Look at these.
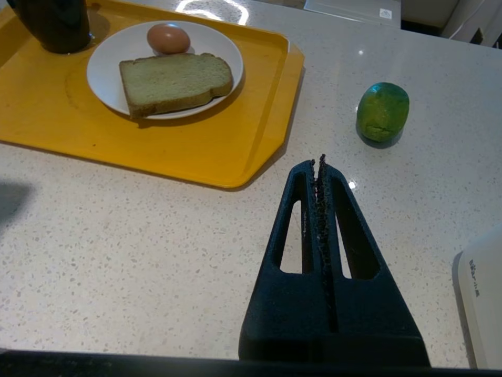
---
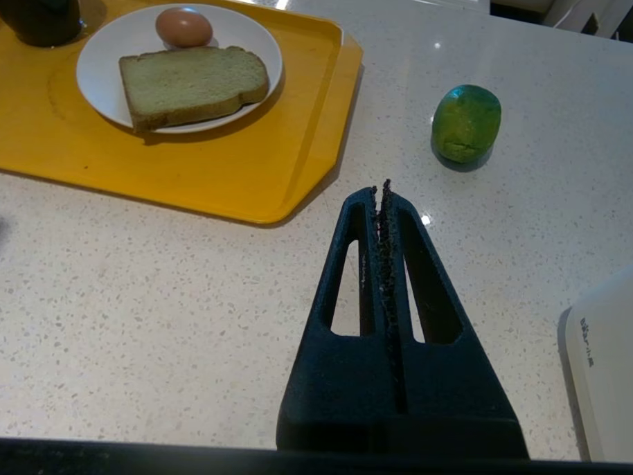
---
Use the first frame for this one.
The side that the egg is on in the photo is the left.
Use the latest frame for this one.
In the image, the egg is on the left.
